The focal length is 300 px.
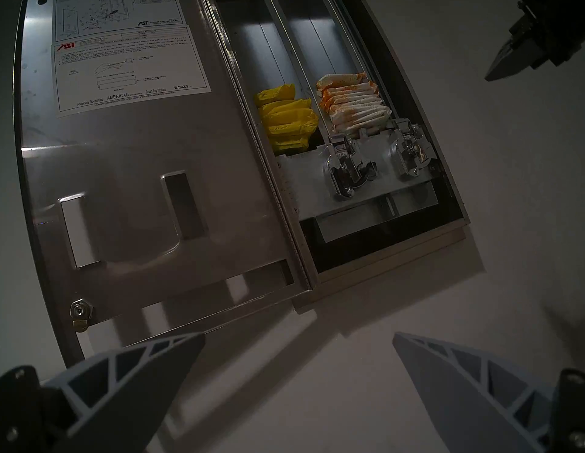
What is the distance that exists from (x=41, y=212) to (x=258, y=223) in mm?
263

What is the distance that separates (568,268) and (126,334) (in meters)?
0.87

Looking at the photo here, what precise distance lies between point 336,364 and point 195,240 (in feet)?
0.90

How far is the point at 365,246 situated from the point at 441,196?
16.5 cm

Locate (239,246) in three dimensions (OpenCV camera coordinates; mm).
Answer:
(-68, 25, 385)

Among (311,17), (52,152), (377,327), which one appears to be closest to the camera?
(52,152)

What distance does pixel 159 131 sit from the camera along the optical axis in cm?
38.6

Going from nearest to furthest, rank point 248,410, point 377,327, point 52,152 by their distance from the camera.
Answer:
1. point 52,152
2. point 248,410
3. point 377,327

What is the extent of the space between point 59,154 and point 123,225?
122 millimetres

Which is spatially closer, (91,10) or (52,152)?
(52,152)

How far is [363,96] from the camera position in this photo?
47.8cm

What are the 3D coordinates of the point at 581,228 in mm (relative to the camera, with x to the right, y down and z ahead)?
(709, -9, 606)

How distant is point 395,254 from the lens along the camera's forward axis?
0.42 meters

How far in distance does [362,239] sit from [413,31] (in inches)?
20.19

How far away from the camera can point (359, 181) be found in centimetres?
44.0

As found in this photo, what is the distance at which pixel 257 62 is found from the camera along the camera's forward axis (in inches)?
22.29

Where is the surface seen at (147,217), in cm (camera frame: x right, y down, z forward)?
(-17.5, -1.2, 35.1)

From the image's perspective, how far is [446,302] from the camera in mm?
483

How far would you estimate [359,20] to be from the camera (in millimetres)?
537

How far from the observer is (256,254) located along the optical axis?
390 millimetres

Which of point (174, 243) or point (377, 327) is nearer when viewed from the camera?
point (174, 243)

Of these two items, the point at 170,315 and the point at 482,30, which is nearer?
the point at 170,315

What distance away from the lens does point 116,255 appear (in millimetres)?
327
